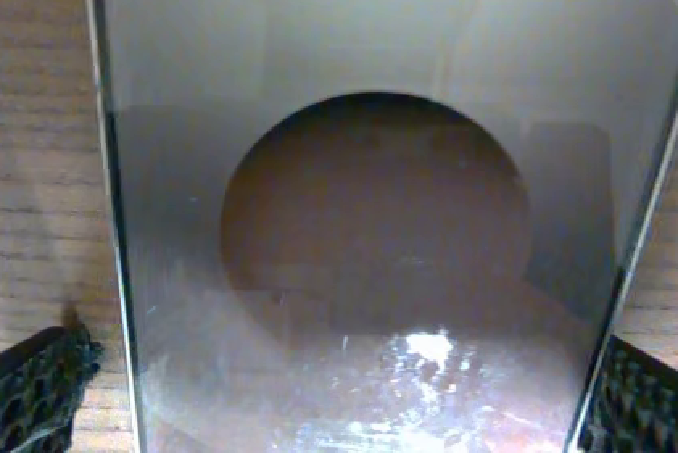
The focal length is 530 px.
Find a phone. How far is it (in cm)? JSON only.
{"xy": [396, 57], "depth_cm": 7.7}
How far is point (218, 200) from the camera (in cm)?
8.6
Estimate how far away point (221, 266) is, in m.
0.090
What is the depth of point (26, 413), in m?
0.082
